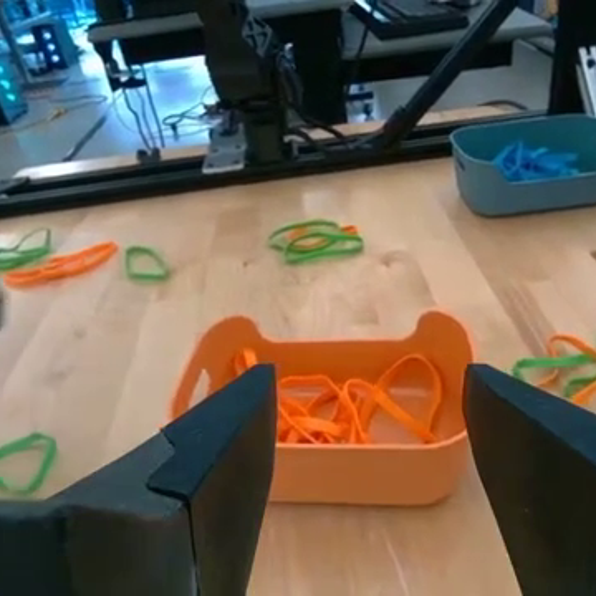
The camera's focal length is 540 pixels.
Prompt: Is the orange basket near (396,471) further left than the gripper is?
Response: no

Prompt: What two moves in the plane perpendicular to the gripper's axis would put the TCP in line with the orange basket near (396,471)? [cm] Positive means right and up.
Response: [2.2, -10.2]

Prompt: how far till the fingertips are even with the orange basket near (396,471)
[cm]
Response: 11.0

